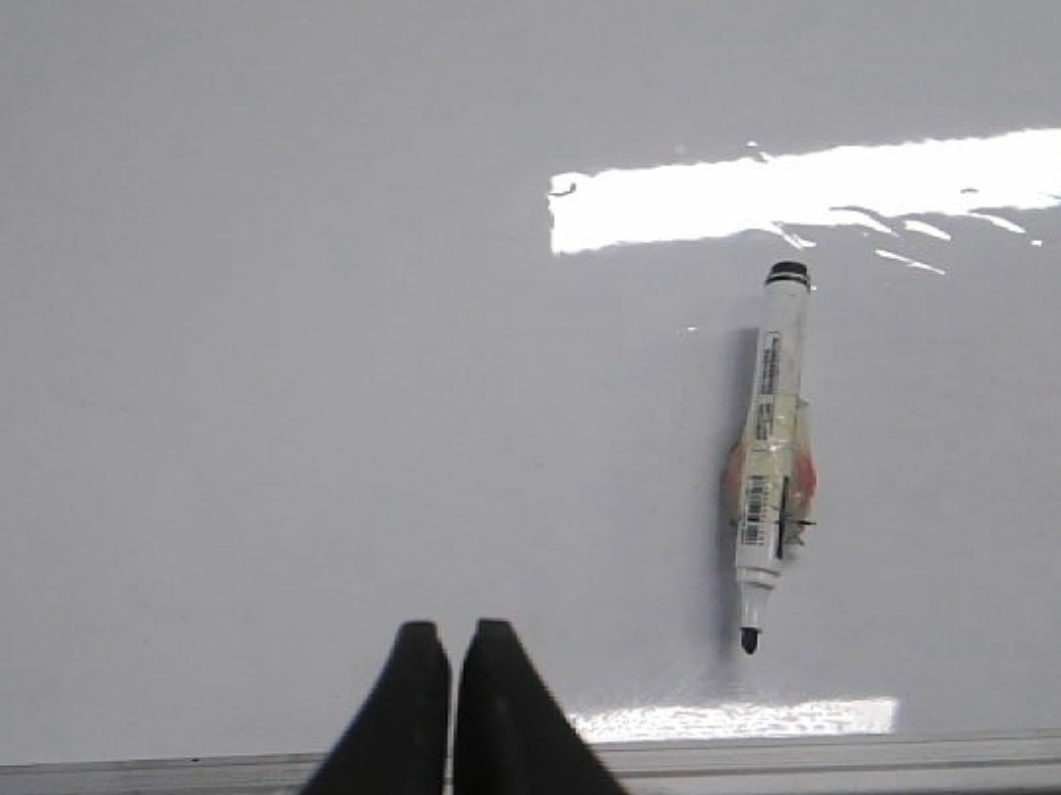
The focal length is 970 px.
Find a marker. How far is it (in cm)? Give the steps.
Position in the image: (772, 474)
Endpoints: (730, 458), (808, 456)
Size in the image = √((808 − 730)² + (458 − 456)²) = 78 px
True size ≈ 2.6 cm
Distance from the camera = focal length × true size / size in the image = 970 × 2.6 / 78 = 32.3 cm
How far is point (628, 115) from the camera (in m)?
0.40
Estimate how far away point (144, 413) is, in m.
0.36
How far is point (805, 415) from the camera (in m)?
0.34
